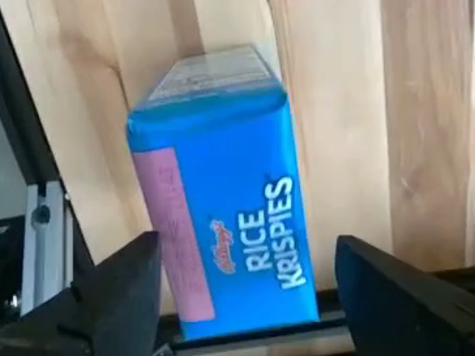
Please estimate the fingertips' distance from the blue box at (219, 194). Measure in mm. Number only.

19

